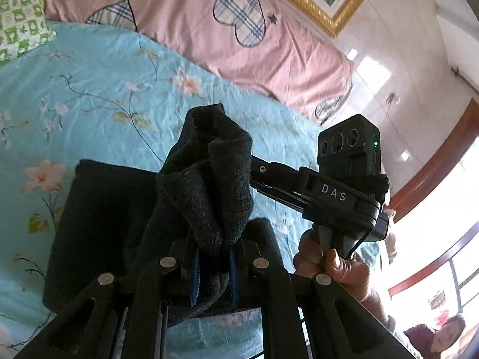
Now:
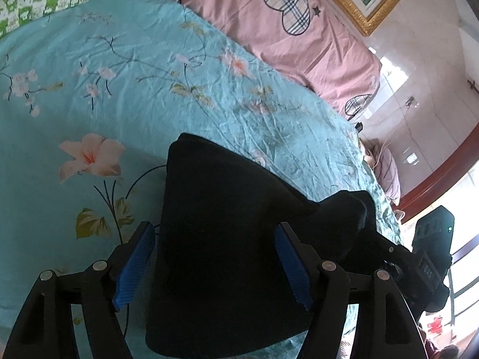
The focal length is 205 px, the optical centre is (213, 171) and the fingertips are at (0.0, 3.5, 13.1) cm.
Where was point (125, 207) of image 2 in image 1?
[61, 213]
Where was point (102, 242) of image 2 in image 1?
[44, 236]
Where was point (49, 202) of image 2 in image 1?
[13, 209]
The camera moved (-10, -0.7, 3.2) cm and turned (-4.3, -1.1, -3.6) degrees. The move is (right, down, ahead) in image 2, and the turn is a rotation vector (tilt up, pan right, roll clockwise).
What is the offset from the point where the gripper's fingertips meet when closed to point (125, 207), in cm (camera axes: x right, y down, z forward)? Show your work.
In image 1: (61, 213)
Lens distortion: too large to triangulate
Depth by eye: about 16.1 cm
Right of the camera: about -7.6 cm
Down from the camera: about 3.1 cm
Offset = (right, down, depth) - fingertips = (-7.6, 3.1, 16.1) - (0.0, 3.5, 13.1) = (-7.6, -0.4, 3.0) cm
Would closing now pinch that exact spot? no
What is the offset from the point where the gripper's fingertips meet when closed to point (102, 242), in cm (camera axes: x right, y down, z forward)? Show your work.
In image 1: (44, 236)
Lens distortion: too large to triangulate
Depth by eye: about 13.4 cm
Right of the camera: about -8.6 cm
Down from the camera: about 5.5 cm
Offset = (right, down, depth) - fingertips = (-8.6, 5.5, 13.4) - (0.0, 3.5, 13.1) = (-8.6, 2.0, 0.3) cm
Would closing now pinch that exact spot? no
